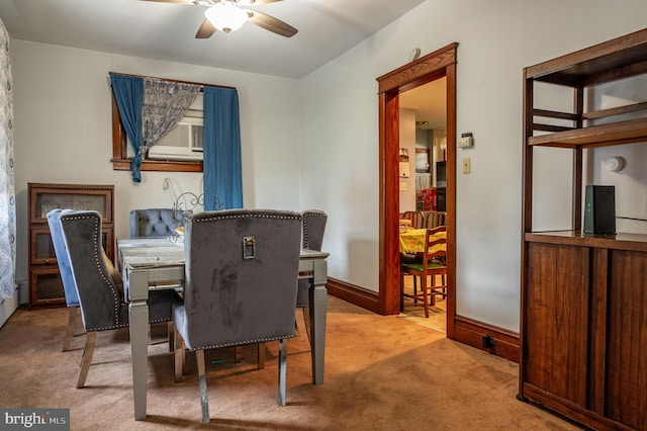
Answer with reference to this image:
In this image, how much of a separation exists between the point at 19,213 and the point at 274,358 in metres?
3.27

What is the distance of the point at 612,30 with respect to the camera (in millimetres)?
2150

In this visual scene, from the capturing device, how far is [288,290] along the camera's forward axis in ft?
6.68

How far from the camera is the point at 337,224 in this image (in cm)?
471

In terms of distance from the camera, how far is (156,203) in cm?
483

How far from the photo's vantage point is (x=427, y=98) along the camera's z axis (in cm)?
614

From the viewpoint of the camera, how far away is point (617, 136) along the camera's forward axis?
1.93 metres

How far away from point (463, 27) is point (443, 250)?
188 cm

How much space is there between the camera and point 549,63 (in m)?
1.93

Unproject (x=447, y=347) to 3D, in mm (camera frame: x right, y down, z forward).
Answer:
(875, 933, 2959)

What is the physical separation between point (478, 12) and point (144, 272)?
8.92ft

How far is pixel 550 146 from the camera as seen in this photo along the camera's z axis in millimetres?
2182

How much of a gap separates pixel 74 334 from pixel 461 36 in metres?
3.61

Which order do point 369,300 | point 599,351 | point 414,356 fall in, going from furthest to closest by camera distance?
point 369,300 > point 414,356 > point 599,351

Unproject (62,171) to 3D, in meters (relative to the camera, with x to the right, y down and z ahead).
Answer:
(-2.75, -0.46, 4.40)

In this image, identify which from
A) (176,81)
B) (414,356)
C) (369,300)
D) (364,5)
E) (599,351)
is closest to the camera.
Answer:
(599,351)

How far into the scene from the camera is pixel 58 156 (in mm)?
4383

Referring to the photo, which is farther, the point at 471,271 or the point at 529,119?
the point at 471,271

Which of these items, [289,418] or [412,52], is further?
[412,52]

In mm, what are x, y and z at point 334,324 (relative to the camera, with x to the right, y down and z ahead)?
(91, 932, 3590)

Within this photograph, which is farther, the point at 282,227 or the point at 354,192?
the point at 354,192

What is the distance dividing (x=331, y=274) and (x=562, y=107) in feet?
9.99

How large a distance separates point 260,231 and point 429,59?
224cm
